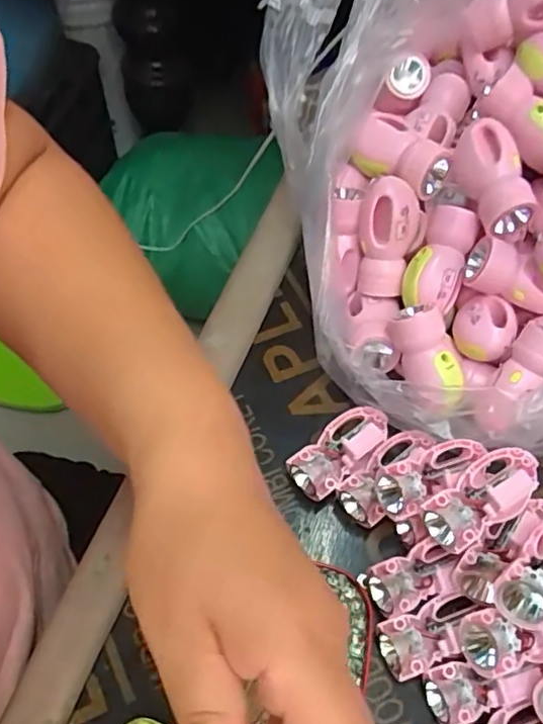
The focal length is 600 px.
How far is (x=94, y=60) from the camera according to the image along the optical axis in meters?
1.275

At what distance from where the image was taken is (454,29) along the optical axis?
45.8cm

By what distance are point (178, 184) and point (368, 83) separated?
668 mm

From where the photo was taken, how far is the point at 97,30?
126.6 cm

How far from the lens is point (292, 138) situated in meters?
0.435

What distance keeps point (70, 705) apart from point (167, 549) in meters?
0.148

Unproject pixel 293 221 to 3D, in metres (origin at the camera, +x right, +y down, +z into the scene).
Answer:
(0.016, -0.093, 0.436)

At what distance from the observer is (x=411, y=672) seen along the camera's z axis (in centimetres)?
28.8

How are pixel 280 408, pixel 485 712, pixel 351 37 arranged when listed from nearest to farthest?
pixel 485 712, pixel 280 408, pixel 351 37

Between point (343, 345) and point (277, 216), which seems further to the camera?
point (277, 216)

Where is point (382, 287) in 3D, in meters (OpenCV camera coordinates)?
(0.070, -0.043, 0.385)

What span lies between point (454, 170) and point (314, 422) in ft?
0.566

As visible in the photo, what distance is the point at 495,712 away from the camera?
0.907ft

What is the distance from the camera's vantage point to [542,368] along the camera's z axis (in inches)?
13.04

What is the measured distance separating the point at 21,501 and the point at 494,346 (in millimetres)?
309

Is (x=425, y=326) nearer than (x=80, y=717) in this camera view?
No

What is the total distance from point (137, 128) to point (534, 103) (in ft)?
3.756

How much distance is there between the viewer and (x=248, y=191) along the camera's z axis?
43.24 inches

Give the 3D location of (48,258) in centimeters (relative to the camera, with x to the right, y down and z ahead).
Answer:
(-10.4, -4.6, 29.6)

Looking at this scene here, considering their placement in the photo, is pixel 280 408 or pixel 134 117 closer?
pixel 280 408

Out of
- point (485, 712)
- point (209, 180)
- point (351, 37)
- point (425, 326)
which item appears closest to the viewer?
point (485, 712)

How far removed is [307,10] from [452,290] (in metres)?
0.203

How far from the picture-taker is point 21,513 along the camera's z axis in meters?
0.375
